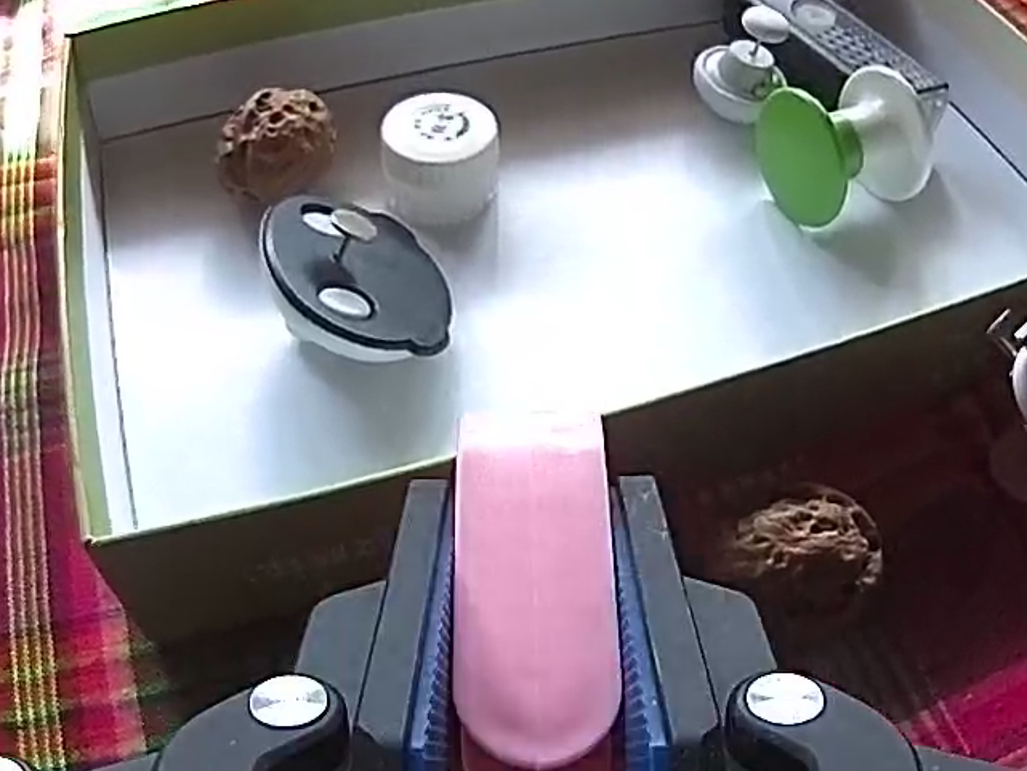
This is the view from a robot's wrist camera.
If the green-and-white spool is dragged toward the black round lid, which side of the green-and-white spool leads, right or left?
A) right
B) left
B
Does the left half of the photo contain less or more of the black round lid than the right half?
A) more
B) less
A
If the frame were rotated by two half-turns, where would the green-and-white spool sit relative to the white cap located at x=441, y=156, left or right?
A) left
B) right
B
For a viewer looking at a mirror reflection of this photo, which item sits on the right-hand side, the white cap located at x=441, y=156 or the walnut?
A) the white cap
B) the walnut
B
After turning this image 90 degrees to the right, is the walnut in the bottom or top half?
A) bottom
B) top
B
